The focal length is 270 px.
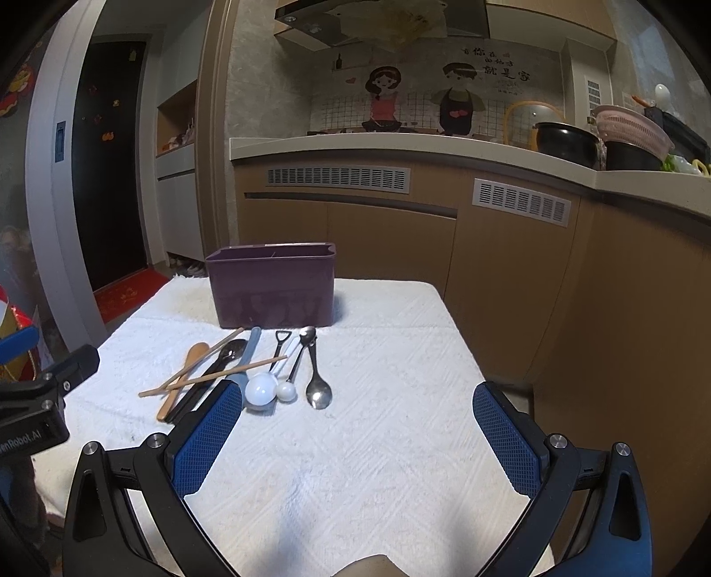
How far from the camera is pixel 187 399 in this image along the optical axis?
0.832 feet

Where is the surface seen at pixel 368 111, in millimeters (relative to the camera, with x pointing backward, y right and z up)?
(-1204, 62, 1011)

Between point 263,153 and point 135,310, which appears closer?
point 263,153

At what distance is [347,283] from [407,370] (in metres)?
0.26

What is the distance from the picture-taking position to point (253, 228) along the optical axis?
1129mm

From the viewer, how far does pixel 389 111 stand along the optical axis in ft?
3.80

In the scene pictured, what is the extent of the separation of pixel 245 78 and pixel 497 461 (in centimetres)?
148.9

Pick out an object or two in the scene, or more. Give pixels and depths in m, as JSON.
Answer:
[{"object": "steel spoon", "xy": [317, 377], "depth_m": 0.300}, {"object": "white spoon bowl", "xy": [262, 391], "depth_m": 0.271}]

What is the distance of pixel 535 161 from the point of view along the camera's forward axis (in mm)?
535

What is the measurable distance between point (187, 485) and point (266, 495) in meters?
0.16

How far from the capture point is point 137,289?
1596mm

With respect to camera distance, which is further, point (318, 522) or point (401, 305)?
point (401, 305)

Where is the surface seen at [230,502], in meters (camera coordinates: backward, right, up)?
(-0.162, -0.103, -0.166)

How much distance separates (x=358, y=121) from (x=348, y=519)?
1.58m

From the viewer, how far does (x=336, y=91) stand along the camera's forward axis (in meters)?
1.22

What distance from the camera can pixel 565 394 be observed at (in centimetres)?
59.3

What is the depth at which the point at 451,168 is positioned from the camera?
68.0cm

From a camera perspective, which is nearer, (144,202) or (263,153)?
(263,153)
